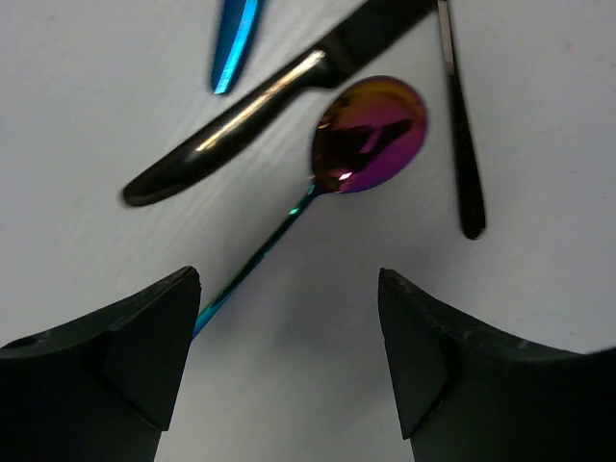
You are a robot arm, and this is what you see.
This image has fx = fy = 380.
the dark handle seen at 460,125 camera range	15.9 cm.
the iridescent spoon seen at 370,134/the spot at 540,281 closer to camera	The iridescent spoon seen at 370,134.
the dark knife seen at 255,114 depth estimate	16.0 cm.
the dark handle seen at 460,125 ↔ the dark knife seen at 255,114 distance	8.7 cm.
